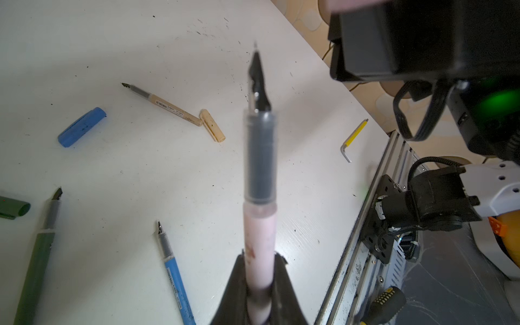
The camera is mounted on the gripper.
[request] If the slim blue pen at (177, 281) were pushed toward the left edge of the photo, would it get horizontally farther from the black-handled screwdriver at (385, 304)?
[reply] yes
[request] If I drag the black-handled screwdriver at (385, 304) straight toward the slim blue pen at (177, 281), which way does it move in the image, left or right?
[reply] left
